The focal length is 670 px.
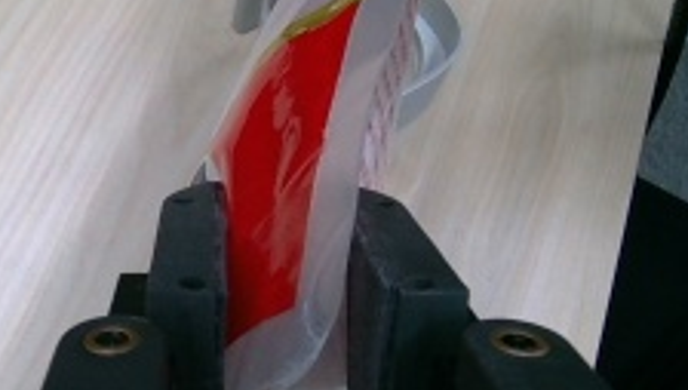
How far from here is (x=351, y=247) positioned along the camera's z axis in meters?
0.101

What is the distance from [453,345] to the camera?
8.6 cm

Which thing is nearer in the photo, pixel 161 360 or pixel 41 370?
pixel 161 360

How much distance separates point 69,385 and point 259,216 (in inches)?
1.81

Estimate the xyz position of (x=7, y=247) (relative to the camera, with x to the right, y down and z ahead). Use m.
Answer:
(-0.170, 0.026, 0.315)

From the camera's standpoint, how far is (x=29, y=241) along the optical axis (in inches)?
12.53

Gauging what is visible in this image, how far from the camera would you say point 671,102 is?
1243 millimetres

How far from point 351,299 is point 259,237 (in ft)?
0.055

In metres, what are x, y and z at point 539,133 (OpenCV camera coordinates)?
(0.109, -0.034, 0.407)

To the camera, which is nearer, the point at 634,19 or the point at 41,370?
the point at 41,370

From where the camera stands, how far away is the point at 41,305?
1.006ft

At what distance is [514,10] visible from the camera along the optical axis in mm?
442

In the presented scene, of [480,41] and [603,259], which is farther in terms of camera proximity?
[480,41]

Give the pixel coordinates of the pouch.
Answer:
(290, 164)

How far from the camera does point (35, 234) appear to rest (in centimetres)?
32.0

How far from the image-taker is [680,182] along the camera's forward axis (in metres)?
1.176

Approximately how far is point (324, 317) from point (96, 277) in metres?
0.254

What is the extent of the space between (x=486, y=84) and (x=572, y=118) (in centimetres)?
5.3
